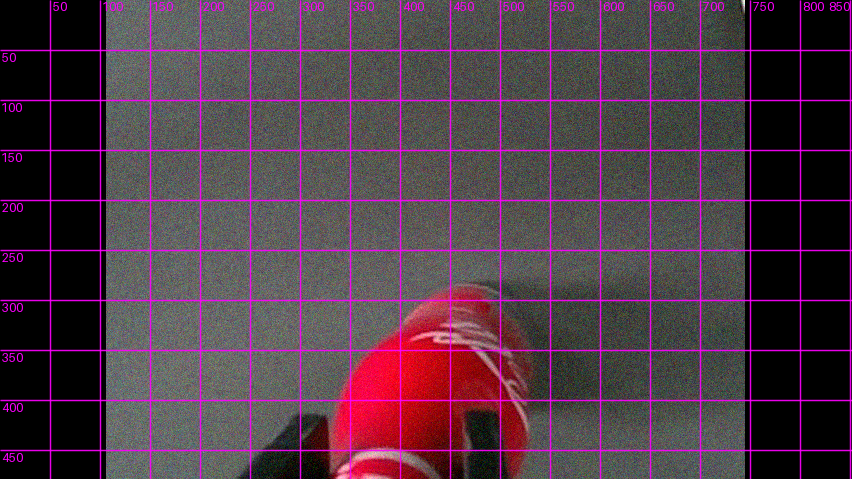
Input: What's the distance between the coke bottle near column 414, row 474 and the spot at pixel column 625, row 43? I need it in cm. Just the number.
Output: 21.2
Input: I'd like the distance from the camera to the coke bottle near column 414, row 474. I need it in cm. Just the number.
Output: 12.9
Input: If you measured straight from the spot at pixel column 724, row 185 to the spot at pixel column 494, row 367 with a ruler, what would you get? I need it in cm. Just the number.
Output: 15.0
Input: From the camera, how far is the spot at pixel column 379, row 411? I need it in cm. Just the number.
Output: 15.2
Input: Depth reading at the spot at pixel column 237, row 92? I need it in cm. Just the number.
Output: 33.2
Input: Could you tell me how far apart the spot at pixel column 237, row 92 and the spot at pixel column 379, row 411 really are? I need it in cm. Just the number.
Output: 21.9
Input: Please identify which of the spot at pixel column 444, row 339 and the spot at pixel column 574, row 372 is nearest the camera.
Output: spot at pixel column 444, row 339
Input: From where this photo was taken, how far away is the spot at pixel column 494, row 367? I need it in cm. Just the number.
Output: 17.9
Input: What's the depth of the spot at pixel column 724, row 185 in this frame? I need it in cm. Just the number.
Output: 28.2
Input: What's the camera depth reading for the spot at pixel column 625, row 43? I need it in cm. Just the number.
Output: 28.8
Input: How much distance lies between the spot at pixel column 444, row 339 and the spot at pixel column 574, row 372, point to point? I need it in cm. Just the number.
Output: 13.4
